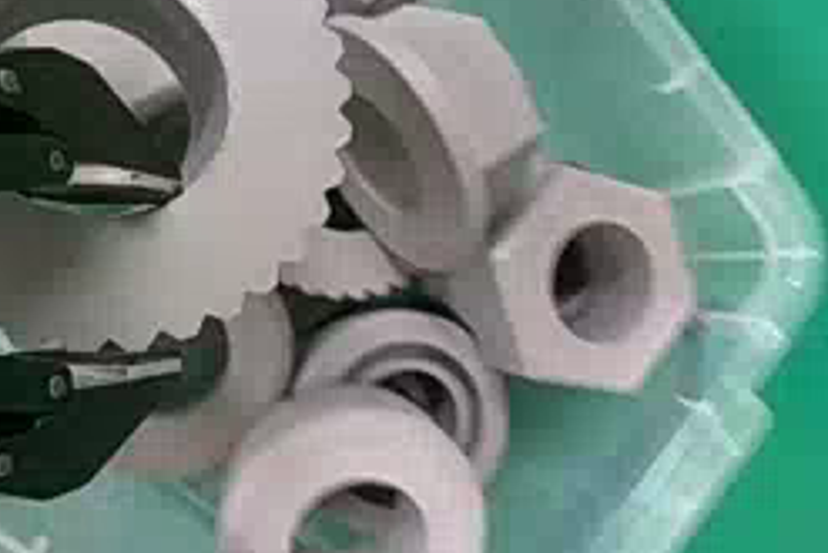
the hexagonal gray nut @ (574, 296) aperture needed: 0.10 m
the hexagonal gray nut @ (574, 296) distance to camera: 0.36 m
